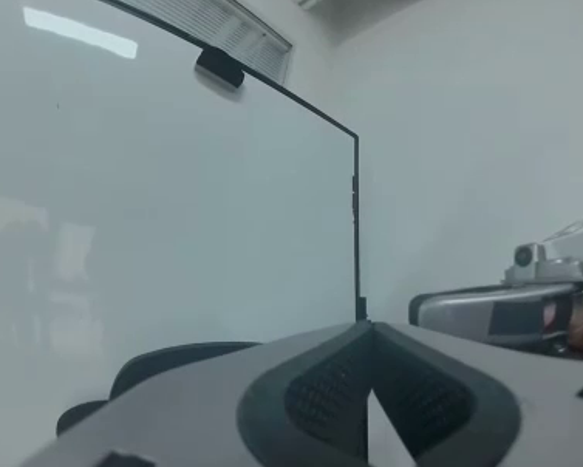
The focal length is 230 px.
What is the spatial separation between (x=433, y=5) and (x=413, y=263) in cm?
129.7

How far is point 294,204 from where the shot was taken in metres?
0.614

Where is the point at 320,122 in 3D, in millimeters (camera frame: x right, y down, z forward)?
(78, -345, 686)

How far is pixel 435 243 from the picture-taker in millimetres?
652

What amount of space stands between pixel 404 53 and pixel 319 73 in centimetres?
50.8

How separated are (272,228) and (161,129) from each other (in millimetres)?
313

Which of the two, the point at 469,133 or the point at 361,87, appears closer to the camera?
the point at 469,133

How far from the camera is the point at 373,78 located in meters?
0.946

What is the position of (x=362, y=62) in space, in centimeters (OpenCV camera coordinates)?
(32.5, -91.5, 101.8)

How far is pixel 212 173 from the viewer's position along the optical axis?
0.493 meters

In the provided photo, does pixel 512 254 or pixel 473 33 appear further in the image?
pixel 473 33

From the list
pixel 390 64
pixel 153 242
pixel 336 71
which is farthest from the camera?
pixel 336 71

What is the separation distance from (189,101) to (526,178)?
89.6 cm

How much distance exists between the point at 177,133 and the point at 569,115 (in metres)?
1.049

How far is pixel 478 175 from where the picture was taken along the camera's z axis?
55.4 centimetres

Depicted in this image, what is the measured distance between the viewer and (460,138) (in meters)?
0.607

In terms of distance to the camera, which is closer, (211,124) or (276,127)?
(211,124)

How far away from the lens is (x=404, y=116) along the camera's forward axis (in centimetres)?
79.2

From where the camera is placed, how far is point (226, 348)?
13.84 inches

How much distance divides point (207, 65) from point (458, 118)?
2.581 ft

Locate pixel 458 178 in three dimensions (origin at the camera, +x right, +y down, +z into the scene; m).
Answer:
(0.526, -0.173, 0.605)

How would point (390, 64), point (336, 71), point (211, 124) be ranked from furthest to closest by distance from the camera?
point (336, 71) → point (390, 64) → point (211, 124)

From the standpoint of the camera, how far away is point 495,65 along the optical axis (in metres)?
0.497
